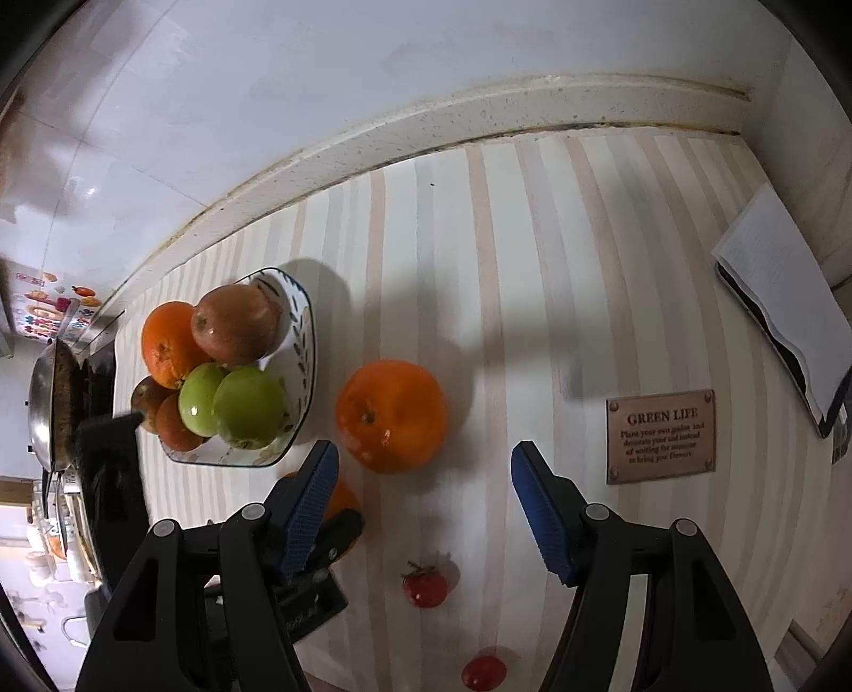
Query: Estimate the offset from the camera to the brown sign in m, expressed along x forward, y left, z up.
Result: (0.147, -0.134, -0.042)
